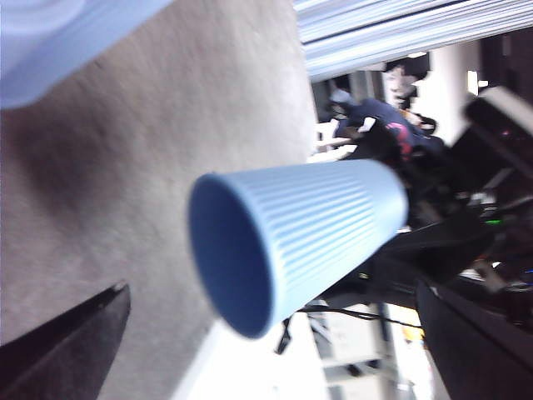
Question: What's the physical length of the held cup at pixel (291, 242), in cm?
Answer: around 10.4 centimetres

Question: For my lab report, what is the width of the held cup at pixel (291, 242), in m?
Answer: around 0.062 metres

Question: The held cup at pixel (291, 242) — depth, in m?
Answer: around 0.141 metres

